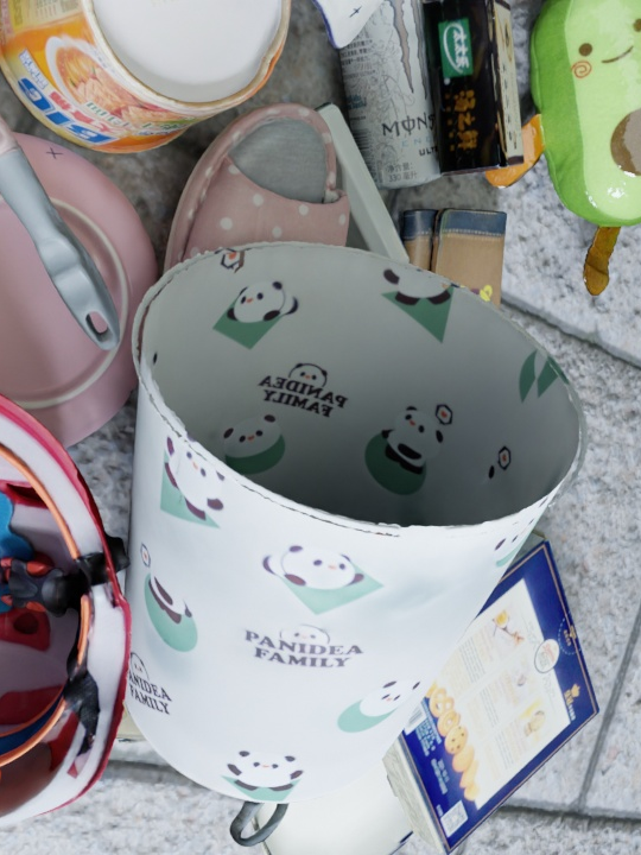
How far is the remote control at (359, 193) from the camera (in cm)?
73.0
